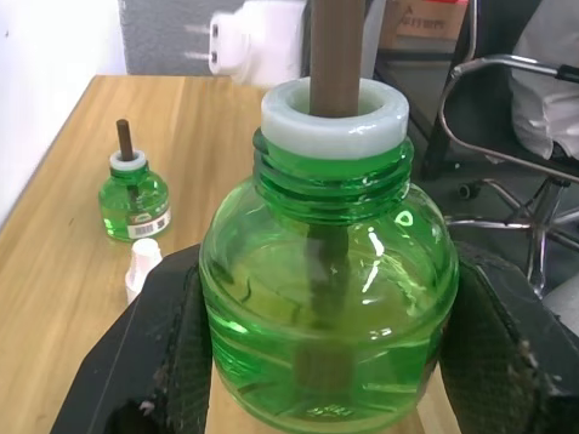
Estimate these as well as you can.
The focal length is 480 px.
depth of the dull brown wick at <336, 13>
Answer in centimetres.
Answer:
About 6.0 centimetres
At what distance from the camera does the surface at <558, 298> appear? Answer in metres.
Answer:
About 0.358 metres
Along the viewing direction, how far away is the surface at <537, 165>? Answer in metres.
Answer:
About 0.902 metres
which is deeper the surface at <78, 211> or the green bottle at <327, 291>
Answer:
The surface at <78, 211>
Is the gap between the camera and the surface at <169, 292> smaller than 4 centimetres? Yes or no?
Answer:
No
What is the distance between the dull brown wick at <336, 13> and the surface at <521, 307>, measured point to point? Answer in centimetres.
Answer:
About 4.7 centimetres
